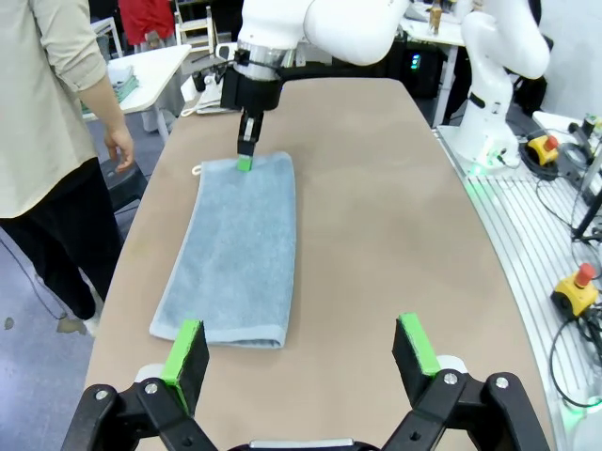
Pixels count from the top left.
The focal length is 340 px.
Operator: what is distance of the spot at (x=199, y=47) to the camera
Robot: 351.4cm from the camera.
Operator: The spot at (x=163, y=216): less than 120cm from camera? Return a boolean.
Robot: True
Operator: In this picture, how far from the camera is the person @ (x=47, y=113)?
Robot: Looks like 52.3cm.
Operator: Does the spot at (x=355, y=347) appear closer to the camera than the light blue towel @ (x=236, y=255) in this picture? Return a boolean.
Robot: True
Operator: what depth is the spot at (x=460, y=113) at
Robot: About 254.4cm.
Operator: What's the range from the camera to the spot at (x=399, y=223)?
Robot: Close to 53.1cm.
